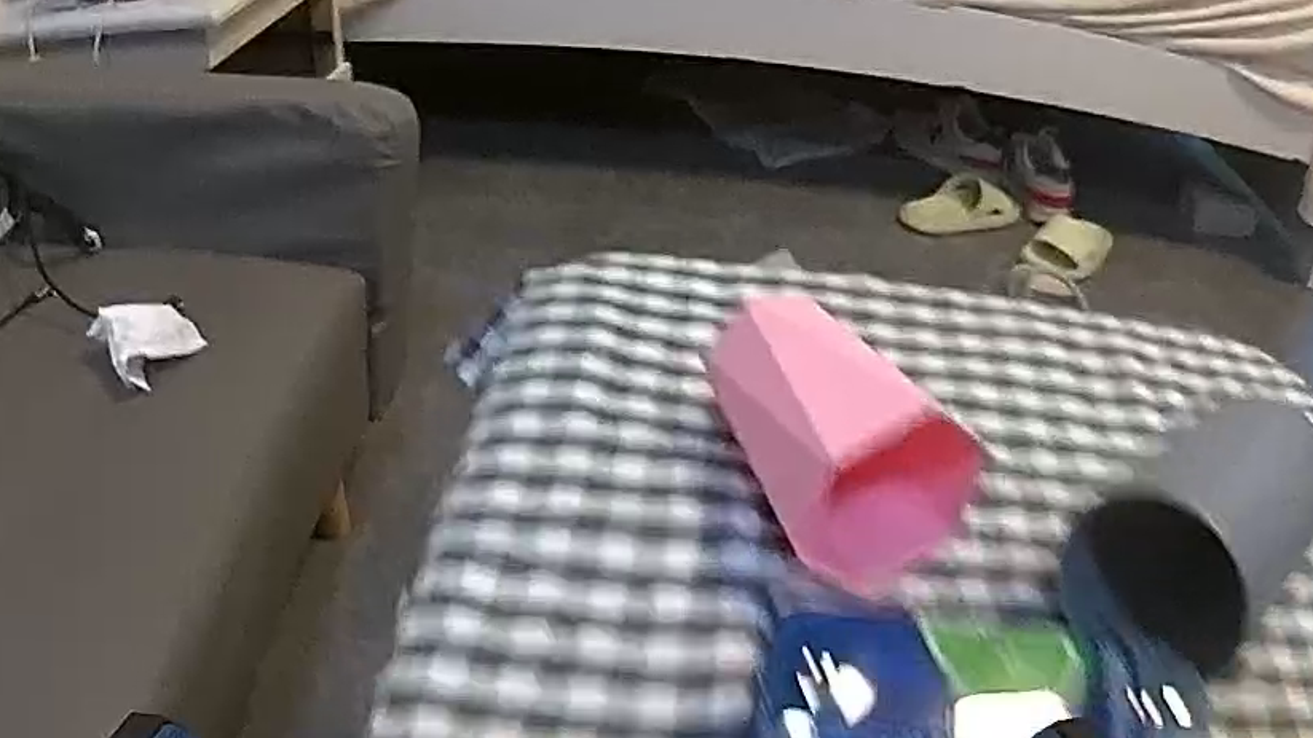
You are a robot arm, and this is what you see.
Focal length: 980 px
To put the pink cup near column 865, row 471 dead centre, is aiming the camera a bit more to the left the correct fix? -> no
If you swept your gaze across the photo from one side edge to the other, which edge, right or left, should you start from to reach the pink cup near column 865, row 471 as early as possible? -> right
